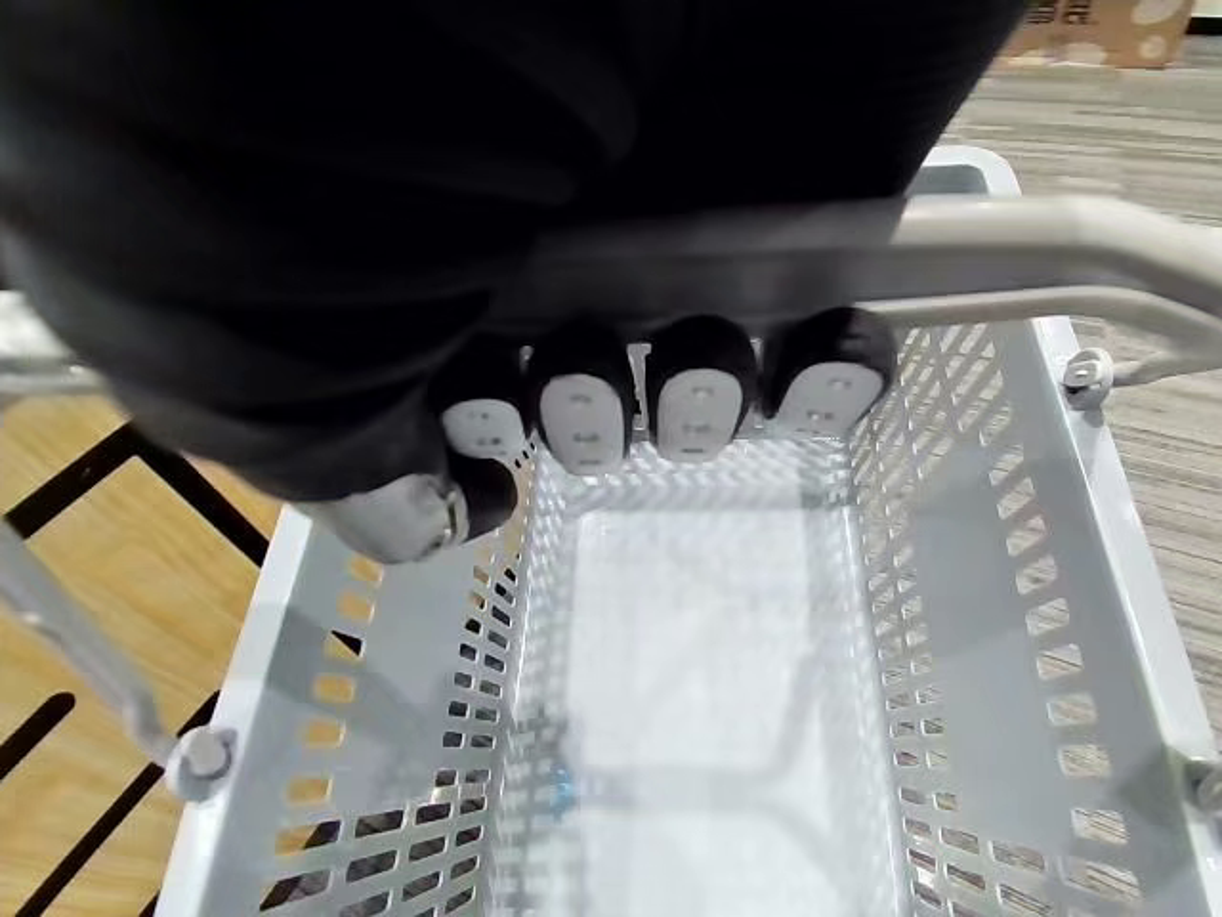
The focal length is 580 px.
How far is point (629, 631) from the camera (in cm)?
37.7
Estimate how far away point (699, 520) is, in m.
0.404
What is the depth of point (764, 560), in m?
0.384
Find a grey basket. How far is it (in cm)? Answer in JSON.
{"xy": [871, 677], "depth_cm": 33.7}
